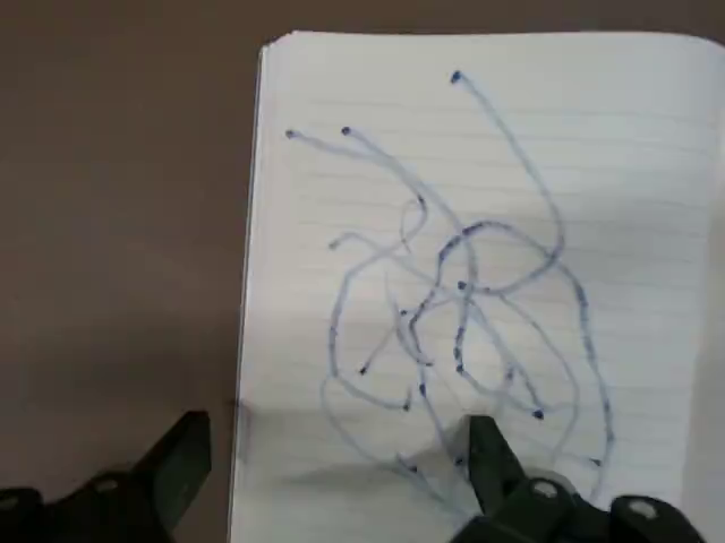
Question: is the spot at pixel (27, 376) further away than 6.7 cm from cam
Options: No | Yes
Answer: Yes

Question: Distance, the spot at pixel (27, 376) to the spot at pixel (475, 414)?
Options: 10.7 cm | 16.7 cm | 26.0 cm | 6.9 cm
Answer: 16.7 cm

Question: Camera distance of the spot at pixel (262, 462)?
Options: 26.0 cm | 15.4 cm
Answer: 15.4 cm

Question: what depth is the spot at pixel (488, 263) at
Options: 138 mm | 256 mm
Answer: 138 mm

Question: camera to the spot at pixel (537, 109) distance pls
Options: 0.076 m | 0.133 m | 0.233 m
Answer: 0.133 m

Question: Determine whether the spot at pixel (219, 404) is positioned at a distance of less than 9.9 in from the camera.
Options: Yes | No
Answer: Yes

